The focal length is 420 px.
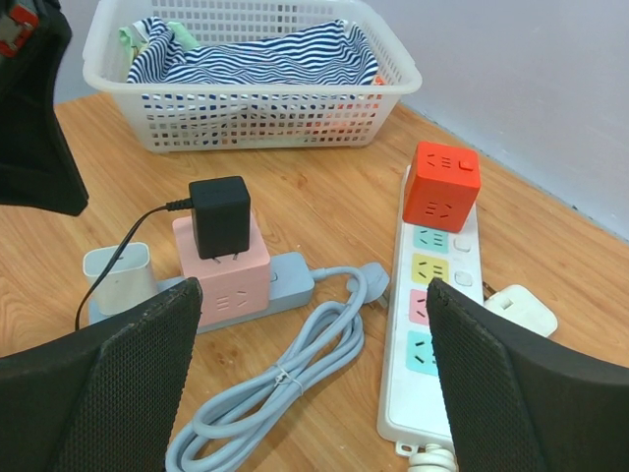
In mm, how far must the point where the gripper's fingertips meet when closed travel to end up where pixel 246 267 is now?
148

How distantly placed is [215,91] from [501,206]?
13.72 inches

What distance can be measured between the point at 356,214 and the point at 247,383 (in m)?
0.225

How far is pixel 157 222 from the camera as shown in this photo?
423mm

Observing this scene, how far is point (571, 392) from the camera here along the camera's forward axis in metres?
0.059

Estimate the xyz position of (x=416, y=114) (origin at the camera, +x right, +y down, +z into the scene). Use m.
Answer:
(0.150, -0.178, 0.613)

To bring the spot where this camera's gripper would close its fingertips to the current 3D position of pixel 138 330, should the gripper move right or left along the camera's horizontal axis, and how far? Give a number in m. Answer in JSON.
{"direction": "left", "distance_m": 0.042}

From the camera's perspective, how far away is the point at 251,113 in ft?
1.473

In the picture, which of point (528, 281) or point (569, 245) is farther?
point (569, 245)

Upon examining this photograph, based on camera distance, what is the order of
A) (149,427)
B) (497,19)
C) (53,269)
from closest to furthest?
(149,427) < (53,269) < (497,19)

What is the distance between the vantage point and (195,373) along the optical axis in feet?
1.065

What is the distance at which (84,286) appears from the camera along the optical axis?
1.194 ft

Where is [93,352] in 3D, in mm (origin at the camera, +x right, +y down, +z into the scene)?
(-44, 23, 85)

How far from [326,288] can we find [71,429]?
31.8 cm

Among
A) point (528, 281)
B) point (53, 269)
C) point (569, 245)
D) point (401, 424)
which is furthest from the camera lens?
point (569, 245)

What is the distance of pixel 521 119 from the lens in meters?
0.540

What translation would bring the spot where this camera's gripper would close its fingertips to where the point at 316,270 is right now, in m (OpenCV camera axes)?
(0.003, 0.012, 0.228)

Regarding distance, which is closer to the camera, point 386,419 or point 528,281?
point 386,419

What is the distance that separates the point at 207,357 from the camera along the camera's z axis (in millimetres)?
334

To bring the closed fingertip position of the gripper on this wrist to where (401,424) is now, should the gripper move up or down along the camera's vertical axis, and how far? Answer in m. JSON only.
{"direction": "down", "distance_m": 0.109}

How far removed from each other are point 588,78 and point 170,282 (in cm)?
49.3

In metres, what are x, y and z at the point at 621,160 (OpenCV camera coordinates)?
(0.357, -0.088, 0.474)

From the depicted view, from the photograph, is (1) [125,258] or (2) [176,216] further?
(2) [176,216]

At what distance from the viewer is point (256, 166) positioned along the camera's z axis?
0.497 m

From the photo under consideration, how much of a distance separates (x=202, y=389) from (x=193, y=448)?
0.048 metres

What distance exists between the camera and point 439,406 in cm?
29.5

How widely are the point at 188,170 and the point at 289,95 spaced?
143 mm
